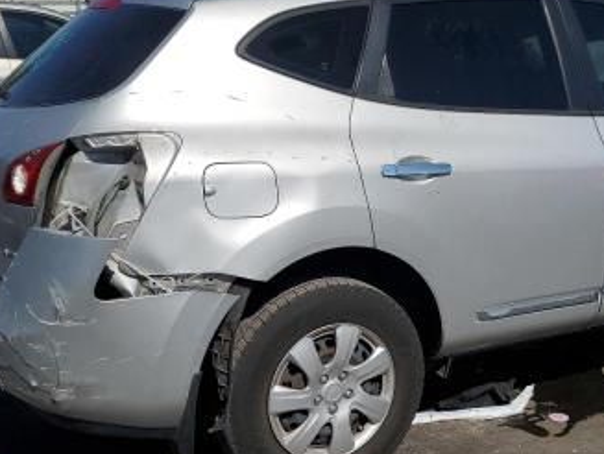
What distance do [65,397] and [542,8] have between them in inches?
90.1

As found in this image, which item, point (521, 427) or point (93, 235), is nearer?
point (93, 235)

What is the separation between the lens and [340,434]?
3475mm

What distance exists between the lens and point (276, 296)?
332cm

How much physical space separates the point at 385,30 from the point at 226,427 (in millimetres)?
1470

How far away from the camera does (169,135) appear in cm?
314

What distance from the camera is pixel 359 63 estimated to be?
351 cm

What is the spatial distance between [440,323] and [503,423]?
73 centimetres

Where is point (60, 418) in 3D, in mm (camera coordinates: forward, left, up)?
(3240, 746, -593)

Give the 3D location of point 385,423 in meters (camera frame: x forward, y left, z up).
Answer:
(3.56, -0.29, -0.69)

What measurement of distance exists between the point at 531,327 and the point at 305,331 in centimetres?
101

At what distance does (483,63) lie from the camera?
3.76 meters

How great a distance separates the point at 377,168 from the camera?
3.40 metres

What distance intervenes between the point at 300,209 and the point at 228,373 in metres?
0.56

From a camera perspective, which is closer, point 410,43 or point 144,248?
point 144,248

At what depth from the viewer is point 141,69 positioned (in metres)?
3.28

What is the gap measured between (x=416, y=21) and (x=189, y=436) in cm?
165

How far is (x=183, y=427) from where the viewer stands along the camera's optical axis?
3222 millimetres

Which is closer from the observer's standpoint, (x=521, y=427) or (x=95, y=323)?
(x=95, y=323)

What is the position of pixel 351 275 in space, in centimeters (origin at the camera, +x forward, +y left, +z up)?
(350, -17, -17)

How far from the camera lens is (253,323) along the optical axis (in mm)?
3249
